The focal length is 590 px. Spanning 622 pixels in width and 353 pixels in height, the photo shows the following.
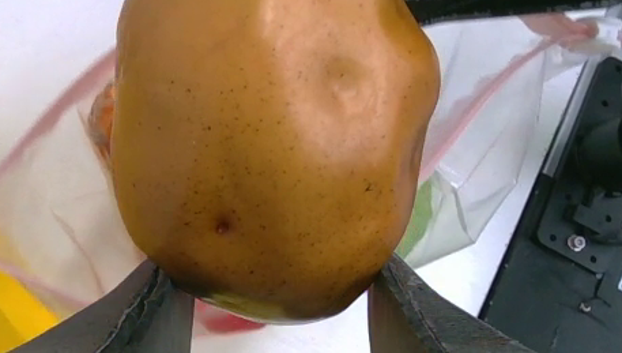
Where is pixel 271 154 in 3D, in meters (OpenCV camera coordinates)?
(-0.007, -0.004, 0.101)

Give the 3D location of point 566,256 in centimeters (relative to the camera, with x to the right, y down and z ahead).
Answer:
(22.0, 7.0, 51.6)

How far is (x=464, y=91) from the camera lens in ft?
1.781

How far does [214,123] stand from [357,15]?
0.105 feet

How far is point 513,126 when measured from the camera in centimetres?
54.5

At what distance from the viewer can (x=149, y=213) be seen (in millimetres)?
111

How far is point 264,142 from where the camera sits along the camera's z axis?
10.1cm

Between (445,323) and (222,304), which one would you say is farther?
(222,304)

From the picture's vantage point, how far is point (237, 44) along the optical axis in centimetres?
9.9

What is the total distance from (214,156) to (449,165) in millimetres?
443

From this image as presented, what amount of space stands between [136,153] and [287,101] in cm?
3.1

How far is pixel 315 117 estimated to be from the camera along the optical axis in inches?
4.01

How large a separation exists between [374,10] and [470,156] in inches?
17.36

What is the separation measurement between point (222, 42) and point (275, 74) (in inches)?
0.41

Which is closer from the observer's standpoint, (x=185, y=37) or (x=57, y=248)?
(x=185, y=37)

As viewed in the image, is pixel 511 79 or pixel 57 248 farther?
pixel 511 79

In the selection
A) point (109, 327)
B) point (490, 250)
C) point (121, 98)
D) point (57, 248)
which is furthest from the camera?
point (490, 250)

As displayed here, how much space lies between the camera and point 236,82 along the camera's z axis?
10.0cm

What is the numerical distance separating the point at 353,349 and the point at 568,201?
9.17 inches

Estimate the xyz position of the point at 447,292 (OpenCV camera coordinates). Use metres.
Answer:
(0.113, 0.098, 0.499)

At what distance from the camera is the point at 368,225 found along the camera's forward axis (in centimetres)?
11.1

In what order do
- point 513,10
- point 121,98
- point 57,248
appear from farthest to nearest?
point 57,248 → point 513,10 → point 121,98

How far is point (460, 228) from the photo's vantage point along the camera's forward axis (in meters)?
0.511
